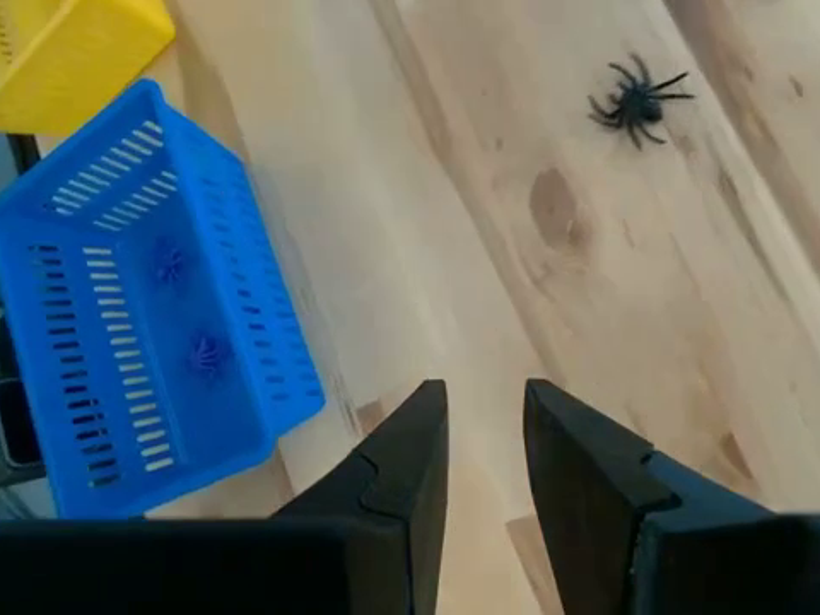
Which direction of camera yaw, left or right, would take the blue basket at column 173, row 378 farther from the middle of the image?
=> right
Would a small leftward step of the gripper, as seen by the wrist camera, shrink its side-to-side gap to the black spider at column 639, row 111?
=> no
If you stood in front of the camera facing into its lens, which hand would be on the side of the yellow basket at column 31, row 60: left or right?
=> right
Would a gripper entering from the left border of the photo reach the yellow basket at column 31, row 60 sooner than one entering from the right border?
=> yes
